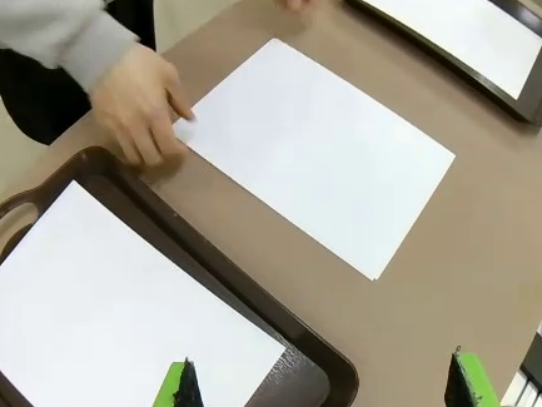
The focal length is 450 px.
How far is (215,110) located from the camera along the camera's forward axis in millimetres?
552

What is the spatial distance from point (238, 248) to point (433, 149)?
284 mm

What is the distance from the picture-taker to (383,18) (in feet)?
2.068

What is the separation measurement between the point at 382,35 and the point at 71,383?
617 mm

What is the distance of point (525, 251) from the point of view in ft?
1.678

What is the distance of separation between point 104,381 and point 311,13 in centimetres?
56.8

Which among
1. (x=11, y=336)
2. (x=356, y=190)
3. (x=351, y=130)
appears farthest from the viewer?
(x=351, y=130)

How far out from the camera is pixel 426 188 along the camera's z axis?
0.534m

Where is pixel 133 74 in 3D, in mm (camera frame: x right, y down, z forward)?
(-140, -130, 432)

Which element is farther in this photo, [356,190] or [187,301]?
[356,190]

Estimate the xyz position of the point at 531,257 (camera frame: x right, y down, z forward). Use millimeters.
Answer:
(331, 66, 508)

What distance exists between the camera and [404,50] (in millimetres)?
633

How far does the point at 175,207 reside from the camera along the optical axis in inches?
19.39

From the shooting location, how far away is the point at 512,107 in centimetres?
57.3

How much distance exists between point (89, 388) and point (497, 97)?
63.5cm

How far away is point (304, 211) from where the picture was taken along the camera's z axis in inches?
19.90

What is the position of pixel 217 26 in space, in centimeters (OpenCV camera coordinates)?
(-8.0, -25.3, 61.6)

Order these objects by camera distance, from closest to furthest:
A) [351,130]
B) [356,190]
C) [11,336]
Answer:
[11,336] → [356,190] → [351,130]

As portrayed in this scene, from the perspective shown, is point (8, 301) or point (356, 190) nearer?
point (8, 301)

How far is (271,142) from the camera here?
540 millimetres

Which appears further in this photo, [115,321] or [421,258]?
[421,258]

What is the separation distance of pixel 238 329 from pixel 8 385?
25.4cm

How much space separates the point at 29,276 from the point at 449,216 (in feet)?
1.606
